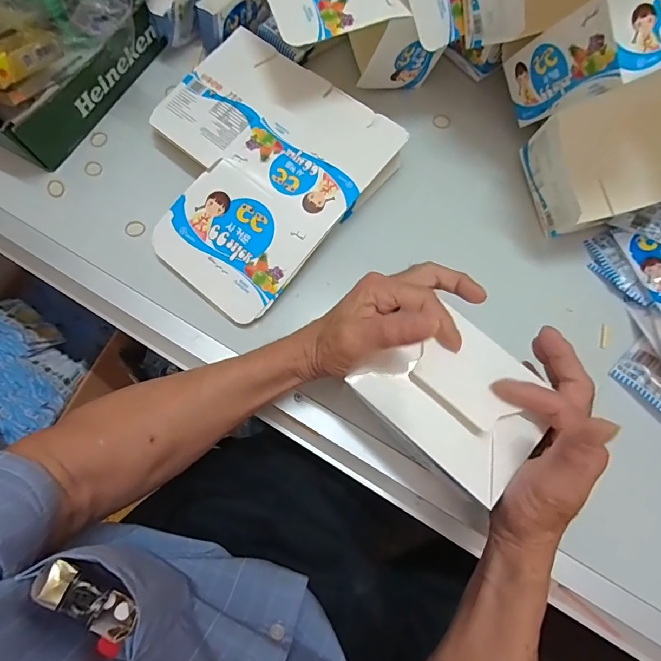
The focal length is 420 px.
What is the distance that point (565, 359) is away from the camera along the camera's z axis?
0.325 meters

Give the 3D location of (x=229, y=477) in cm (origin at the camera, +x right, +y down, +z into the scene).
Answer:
(-12.6, 18.2, 52.9)

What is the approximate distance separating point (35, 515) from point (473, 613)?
0.989 feet

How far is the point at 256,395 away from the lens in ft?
1.132

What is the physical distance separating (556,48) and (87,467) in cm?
51.9

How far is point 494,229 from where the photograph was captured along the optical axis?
18.17 inches

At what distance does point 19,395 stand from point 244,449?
0.636m

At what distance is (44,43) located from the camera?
43.9 cm

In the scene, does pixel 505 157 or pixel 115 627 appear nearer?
pixel 115 627

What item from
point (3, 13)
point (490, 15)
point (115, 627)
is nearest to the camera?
point (115, 627)

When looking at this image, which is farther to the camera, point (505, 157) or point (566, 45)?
point (505, 157)

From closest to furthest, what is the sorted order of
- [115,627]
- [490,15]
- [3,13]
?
[115,627], [490,15], [3,13]

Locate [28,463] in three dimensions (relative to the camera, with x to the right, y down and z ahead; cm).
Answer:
(-20.2, 8.8, 28.2)

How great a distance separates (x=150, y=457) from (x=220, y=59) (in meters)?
0.433

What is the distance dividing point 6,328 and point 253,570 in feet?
2.767

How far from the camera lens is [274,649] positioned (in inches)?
11.65

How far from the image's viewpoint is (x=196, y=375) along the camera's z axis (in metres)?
0.350

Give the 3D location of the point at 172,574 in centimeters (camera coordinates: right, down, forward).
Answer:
(-10.5, 16.2, 28.4)

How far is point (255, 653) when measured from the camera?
0.287m

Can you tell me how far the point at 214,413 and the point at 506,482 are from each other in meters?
0.223

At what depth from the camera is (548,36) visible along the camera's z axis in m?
0.377

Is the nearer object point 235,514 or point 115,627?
point 115,627

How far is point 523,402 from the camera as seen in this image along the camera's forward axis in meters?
0.301
